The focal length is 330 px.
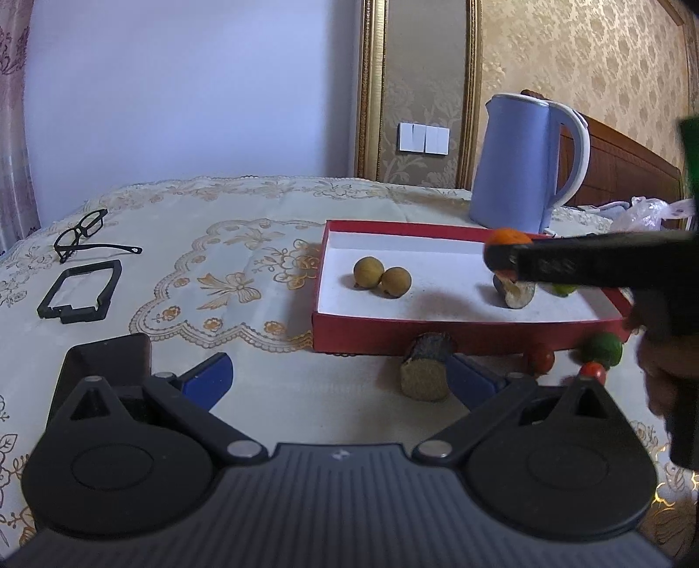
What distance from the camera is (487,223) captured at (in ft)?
1.626

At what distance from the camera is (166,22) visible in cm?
67.8

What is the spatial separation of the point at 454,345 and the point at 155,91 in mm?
1080

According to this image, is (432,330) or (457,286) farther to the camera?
(457,286)

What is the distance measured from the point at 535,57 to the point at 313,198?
3.678 feet

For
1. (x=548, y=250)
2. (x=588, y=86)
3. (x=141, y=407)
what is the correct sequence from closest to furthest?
(x=141, y=407), (x=548, y=250), (x=588, y=86)

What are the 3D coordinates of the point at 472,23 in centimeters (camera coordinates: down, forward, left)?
(-82.3, 75.8, -43.2)

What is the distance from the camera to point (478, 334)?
214mm

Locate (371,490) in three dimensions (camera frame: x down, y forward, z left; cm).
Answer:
(3.7, 4.8, -0.6)

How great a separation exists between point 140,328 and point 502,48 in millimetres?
1307

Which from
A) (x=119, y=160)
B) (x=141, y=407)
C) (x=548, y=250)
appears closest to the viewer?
(x=141, y=407)

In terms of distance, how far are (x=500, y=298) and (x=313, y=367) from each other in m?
0.201

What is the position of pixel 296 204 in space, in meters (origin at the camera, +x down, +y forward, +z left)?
(-0.121, 0.537, 0.073)

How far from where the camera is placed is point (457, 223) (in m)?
0.500

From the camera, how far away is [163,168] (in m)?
0.906

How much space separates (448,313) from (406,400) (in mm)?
109

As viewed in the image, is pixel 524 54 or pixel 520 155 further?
pixel 524 54

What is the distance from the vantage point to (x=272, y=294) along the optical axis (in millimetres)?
291

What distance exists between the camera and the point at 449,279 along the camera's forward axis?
1.072ft

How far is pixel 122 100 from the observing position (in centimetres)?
76.5

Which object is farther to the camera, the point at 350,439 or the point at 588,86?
the point at 588,86

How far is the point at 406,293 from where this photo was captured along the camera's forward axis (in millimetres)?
301

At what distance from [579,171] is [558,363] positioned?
336 millimetres
